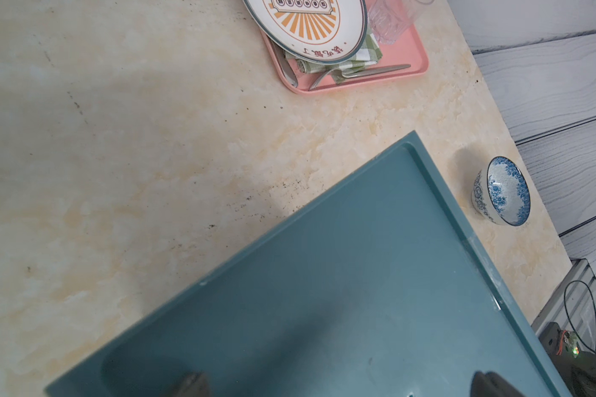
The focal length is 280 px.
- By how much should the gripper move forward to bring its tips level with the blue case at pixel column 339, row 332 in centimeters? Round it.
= 3
